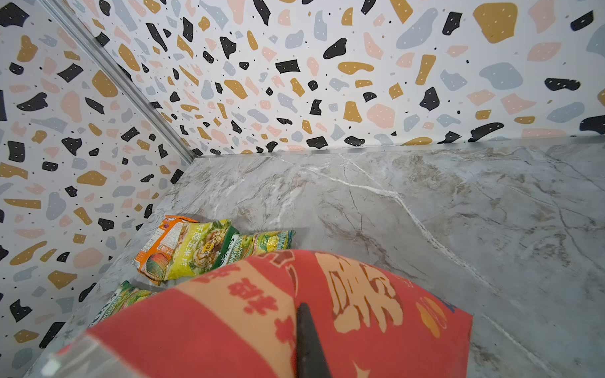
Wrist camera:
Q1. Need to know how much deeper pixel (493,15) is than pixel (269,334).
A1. Close to 0.246 meters.

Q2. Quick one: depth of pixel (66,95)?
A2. I'd estimate 0.559 meters.

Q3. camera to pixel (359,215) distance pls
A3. Maybe 0.420 meters.

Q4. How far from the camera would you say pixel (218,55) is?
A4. Roughly 0.507 meters from the viewpoint.

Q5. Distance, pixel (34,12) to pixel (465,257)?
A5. ~0.994 meters

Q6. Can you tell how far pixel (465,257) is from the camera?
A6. Around 0.317 meters.

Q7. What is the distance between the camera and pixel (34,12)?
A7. It's roughly 0.502 meters from the lens.

